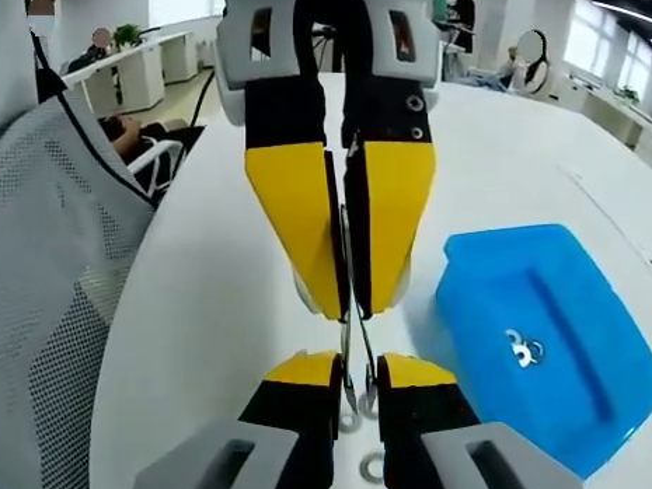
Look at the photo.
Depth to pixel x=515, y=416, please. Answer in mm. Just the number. 108
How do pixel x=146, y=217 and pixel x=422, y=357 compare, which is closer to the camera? pixel x=422, y=357
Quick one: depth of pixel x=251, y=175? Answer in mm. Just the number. 71
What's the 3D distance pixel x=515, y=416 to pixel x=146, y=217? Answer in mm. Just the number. 334
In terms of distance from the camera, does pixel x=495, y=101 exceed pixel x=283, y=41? Yes
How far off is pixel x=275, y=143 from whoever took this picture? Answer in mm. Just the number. 72
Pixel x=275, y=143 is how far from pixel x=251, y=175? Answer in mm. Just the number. 10
